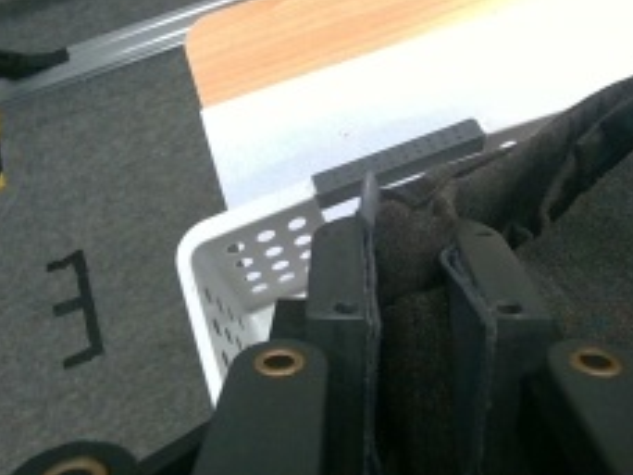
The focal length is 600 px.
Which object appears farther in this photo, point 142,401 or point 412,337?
point 142,401

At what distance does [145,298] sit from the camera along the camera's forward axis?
1.062 m

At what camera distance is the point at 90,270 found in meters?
1.098

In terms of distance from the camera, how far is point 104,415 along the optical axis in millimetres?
997

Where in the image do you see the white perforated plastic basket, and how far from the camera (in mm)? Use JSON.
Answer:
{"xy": [237, 276], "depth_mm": 296}

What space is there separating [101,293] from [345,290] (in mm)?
1067

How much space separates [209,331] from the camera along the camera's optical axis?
24.8 cm

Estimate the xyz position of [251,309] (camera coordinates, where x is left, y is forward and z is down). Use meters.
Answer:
(0.035, 0.329, 0.039)

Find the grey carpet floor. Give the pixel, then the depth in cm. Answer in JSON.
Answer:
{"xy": [40, 215], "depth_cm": 116.1}

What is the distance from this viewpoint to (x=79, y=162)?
1.193m

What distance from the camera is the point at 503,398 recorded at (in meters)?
0.076

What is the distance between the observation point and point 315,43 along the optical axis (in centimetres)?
42.8

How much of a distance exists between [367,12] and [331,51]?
0.042 metres

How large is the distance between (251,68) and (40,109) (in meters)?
0.987

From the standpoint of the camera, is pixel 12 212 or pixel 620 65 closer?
pixel 620 65

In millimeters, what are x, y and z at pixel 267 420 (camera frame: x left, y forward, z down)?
(5, 62, 19)

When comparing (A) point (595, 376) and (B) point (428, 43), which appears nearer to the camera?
(A) point (595, 376)

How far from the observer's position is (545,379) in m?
0.069

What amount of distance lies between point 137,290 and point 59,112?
1.449ft
